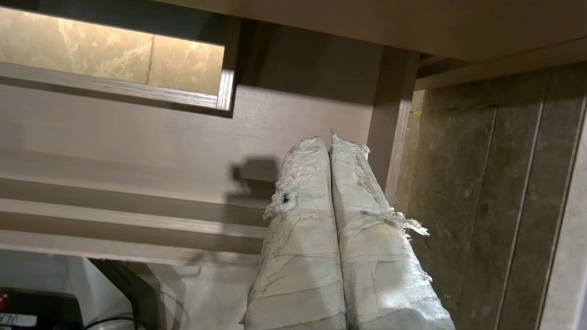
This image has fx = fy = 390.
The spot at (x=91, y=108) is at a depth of 64 centimetres.
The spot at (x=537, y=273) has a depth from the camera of 46 centimetres.
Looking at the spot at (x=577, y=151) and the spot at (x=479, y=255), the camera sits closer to the spot at (x=577, y=151).
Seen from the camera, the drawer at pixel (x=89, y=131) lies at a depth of 64 centimetres.
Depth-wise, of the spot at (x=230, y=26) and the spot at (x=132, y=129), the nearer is the spot at (x=230, y=26).
